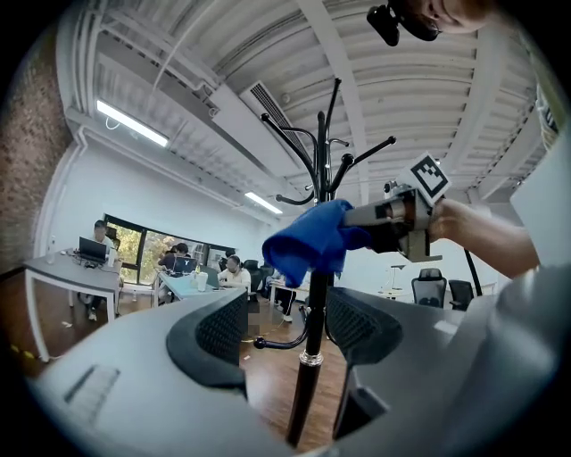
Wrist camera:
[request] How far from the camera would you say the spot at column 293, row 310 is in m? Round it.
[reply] 2.8
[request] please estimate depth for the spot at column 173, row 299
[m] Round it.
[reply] 1.6
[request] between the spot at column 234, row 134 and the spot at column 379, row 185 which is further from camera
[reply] spot at column 379, row 185
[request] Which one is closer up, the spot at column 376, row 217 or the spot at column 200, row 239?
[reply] spot at column 376, row 217
